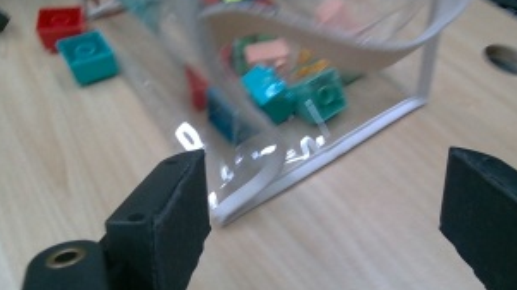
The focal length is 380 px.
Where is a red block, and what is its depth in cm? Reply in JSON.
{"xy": [59, 24], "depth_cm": 29.3}
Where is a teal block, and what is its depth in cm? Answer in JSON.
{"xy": [85, 48], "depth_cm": 28.1}
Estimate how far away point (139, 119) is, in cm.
27.0
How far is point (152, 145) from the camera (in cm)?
25.7
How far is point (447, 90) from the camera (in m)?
0.333
